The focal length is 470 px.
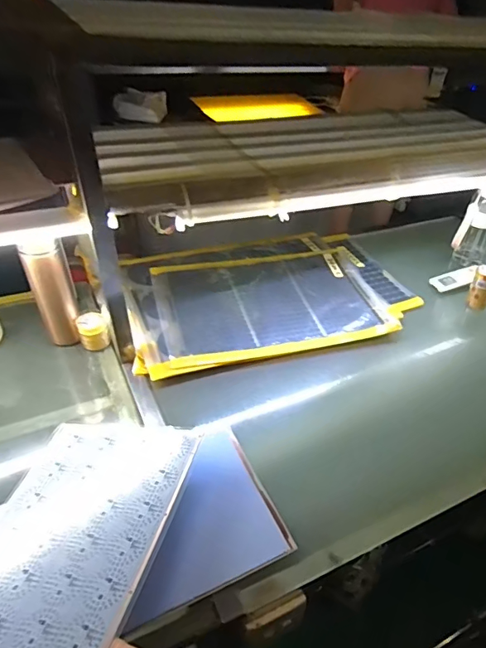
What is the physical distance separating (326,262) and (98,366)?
0.61 m

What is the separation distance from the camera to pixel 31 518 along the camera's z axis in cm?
68.7

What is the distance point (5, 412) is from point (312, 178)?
2.515 feet

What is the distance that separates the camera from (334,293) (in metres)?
1.11

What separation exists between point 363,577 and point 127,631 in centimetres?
31.8

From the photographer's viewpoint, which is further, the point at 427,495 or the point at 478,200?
the point at 478,200

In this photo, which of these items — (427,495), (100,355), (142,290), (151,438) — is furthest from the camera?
(142,290)

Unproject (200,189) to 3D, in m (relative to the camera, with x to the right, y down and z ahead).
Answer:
(-0.061, -0.210, 0.786)

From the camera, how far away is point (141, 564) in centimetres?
56.4

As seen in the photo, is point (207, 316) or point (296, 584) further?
point (207, 316)

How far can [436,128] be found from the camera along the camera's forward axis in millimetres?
1082

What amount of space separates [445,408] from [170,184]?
725 millimetres

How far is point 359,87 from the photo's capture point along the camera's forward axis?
2211mm

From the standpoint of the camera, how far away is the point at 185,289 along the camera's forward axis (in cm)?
111.5

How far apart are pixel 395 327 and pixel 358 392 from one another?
23.2 cm

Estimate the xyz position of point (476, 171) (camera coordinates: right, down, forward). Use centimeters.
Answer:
(50.4, -32.6, 98.7)

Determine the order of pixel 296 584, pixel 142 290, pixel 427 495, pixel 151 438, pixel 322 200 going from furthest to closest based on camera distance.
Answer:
pixel 142 290
pixel 322 200
pixel 151 438
pixel 427 495
pixel 296 584

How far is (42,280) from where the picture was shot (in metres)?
0.89

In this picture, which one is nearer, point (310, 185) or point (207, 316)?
point (310, 185)

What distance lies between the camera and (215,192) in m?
0.80

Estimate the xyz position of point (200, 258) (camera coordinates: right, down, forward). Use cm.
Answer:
(-9.9, -16.0, 124.0)

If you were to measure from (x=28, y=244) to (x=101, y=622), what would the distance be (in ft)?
1.94

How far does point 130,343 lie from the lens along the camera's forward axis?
0.93 metres
